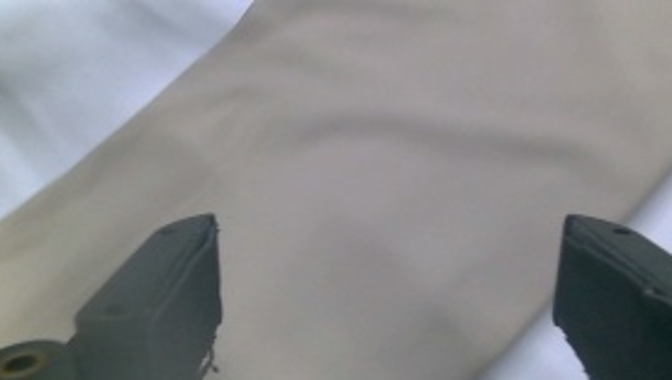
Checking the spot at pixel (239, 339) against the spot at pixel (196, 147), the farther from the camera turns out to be the spot at pixel (196, 147).
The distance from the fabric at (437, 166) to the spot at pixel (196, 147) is 97 mm.
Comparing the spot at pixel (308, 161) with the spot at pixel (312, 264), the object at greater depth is the spot at pixel (308, 161).
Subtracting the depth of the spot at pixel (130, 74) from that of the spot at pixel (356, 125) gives -48 mm.
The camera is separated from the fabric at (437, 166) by 190 mm.
